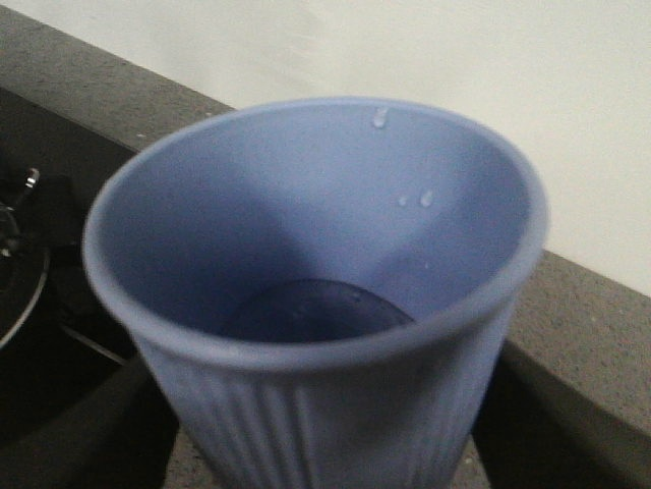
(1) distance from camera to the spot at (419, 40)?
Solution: roughly 0.340m
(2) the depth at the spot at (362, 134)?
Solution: roughly 0.135m
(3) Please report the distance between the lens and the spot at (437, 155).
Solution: roughly 0.121m
